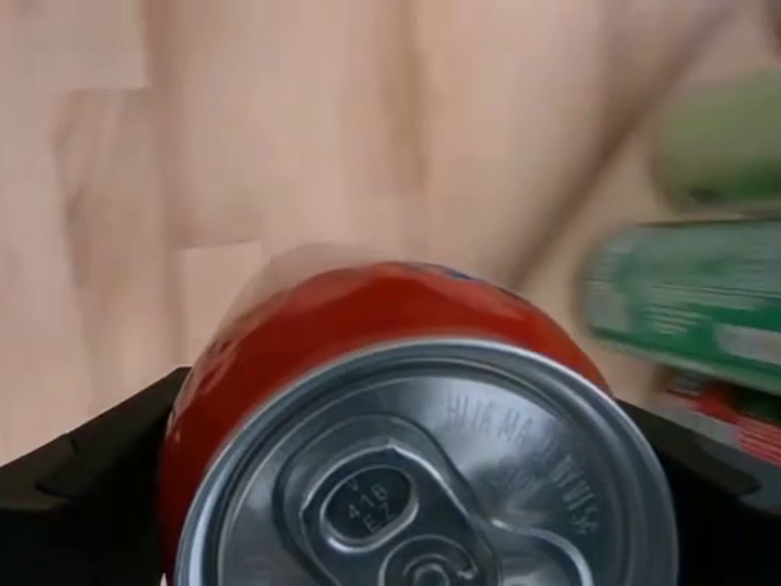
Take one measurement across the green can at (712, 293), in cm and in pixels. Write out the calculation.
Actual span ≈ 5.9 cm
Endpoints: (712, 223), (712, 375)
Apparent span = 375 - 223 = 152 px
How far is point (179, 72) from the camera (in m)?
0.253
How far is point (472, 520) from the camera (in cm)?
6.6
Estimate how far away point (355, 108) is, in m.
0.273
